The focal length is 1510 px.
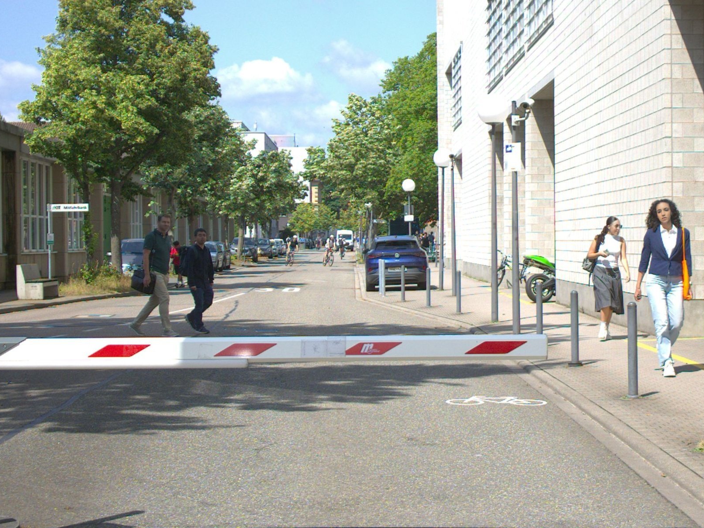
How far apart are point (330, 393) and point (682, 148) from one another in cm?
826

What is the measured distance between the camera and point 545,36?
36.5 m

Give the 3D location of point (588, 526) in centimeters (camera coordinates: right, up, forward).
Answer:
(125, -137, 793)

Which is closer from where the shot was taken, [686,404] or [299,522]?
[299,522]

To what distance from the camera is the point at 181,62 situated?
44.0m

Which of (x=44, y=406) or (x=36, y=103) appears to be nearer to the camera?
(x=44, y=406)

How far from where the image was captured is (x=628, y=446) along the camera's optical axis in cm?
1089

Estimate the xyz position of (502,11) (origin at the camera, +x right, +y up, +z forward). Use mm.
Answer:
(4735, 7881, 47239)

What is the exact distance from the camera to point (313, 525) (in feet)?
25.8

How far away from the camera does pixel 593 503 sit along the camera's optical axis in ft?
28.2

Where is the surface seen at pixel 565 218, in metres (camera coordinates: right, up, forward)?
(5.19, 1.09, 36.65)

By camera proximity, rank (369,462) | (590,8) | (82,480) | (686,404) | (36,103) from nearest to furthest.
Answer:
(82,480) → (369,462) → (686,404) → (590,8) → (36,103)

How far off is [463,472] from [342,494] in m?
1.11

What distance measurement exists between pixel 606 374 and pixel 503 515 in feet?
25.8

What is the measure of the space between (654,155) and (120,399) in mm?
11331

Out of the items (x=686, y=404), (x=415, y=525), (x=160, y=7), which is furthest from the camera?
(x=160, y=7)

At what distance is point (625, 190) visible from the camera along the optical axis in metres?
24.7

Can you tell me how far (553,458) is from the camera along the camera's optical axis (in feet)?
33.8

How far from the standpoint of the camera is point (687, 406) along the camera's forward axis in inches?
499

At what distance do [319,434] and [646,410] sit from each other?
3.00 m

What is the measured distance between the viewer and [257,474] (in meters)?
9.39

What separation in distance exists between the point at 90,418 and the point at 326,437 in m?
2.12

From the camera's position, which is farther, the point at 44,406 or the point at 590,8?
the point at 590,8
